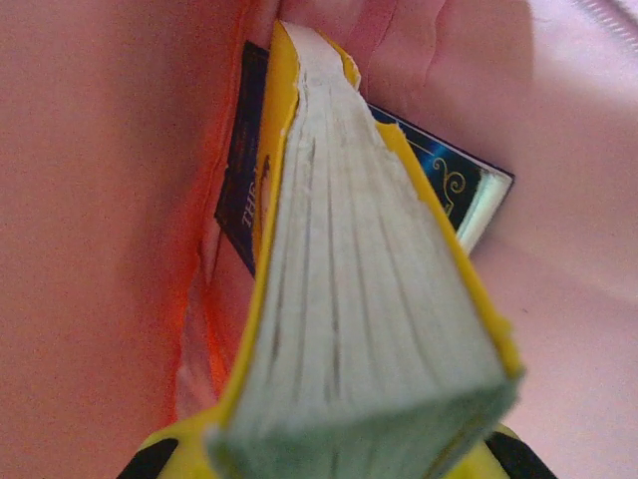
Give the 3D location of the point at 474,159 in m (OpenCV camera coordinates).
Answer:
(0.060, -0.032, 0.154)

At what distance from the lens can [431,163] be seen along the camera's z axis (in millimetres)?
165

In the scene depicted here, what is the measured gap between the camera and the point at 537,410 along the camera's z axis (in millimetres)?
172

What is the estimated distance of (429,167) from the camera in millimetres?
166

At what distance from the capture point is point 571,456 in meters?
0.162

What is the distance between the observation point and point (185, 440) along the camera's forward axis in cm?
6.3

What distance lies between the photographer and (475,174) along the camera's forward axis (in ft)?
0.499

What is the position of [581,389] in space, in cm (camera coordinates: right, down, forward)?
(10.7, 6.2, 15.8)

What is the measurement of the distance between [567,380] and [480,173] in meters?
0.095

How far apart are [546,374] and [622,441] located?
3.2cm

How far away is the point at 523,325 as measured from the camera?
0.169 m

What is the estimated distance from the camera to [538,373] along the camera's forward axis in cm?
17.0
